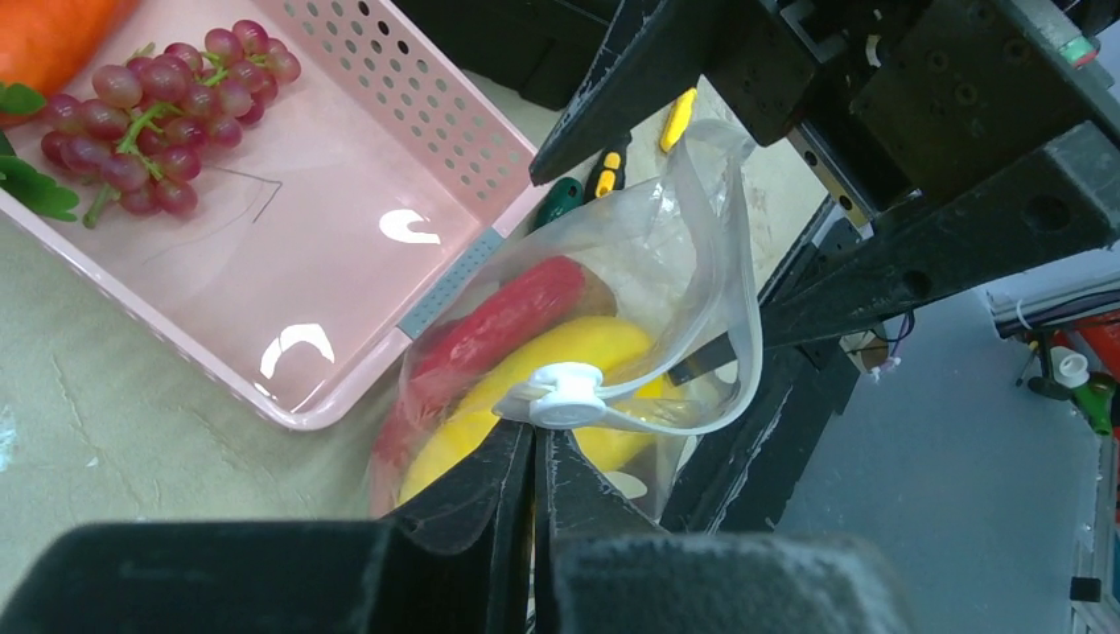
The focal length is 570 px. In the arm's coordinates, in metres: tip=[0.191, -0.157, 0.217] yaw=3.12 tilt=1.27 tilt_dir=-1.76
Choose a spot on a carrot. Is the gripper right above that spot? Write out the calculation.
Carrot: at (56, 32)
Where the gripper would land: (539, 413)
Error right in the picture ≈ -0.184 m
Error up in the picture ≈ 0.194 m
Picture right, in the arm's axes = (cos(yaw), sin(yaw)) = (cos(3.12), sin(3.12)) = (-1.000, 0.022)
Picture up, in the arm's axes = (-sin(yaw), cos(yaw)) = (-0.022, -1.000)
Move = error right × picture right + error up × picture up = -0.184 × (-1.000, 0.022) + 0.194 × (-0.022, -1.000) = (0.180, -0.198) m
New position = tip + move = (0.191, -0.157) + (0.180, -0.198) = (0.371, -0.355) m
Distance to move = √(0.180² + (-0.198)²) = 0.268 m
Lined up (within 0.02 m)? 0.268 ≥ 0.02, so no
